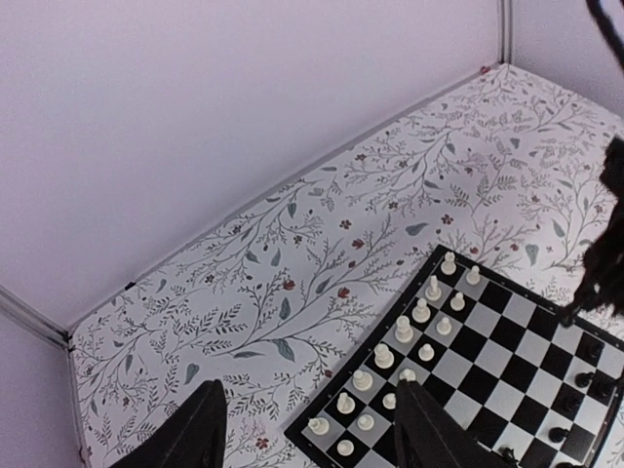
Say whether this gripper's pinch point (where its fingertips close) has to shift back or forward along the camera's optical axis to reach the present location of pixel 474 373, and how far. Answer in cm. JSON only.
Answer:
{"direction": "forward", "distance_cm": 18.6}

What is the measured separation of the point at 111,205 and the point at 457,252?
0.494m

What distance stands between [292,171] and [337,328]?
1.016 ft

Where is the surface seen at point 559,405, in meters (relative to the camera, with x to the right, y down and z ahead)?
(0.242, 0.170, 0.228)

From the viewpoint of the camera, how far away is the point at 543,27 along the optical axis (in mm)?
539

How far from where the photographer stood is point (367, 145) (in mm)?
566

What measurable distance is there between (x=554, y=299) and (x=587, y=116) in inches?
16.98

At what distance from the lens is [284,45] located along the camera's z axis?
0.441 meters

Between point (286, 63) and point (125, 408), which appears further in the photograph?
point (286, 63)

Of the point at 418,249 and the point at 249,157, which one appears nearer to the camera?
the point at 418,249

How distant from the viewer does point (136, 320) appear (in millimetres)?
460

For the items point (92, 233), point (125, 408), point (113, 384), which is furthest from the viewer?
point (92, 233)

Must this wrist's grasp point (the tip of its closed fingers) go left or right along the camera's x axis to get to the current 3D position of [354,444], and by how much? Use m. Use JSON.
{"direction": "right", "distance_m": 0.043}

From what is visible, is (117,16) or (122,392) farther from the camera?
(122,392)

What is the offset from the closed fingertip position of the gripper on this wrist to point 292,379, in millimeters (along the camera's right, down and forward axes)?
(-20, 117, 253)

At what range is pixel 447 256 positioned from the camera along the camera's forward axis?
343 millimetres

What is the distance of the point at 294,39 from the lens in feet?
1.455

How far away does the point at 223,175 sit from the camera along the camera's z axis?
1.713ft

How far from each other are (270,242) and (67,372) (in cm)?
44.6

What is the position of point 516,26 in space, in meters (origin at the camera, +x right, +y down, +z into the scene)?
(0.511, -0.500, 0.607)

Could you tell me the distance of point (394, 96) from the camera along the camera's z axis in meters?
0.602

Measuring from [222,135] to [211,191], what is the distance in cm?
9.8

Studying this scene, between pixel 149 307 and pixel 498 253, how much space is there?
0.503 m

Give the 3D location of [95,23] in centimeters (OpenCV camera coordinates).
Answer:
(-26.2, -25.1, 29.4)

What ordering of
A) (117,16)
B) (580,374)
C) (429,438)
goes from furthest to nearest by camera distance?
1. (117,16)
2. (580,374)
3. (429,438)

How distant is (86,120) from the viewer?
35.8cm

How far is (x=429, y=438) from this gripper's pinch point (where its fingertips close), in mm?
40
